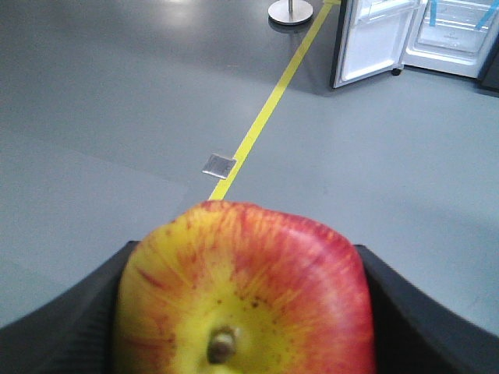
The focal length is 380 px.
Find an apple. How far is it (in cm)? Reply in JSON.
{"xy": [238, 287], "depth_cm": 9.2}
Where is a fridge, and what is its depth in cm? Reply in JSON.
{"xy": [383, 35], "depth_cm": 173.2}
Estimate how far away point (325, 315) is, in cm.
8.9
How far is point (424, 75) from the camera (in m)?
1.96
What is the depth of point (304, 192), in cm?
153.9
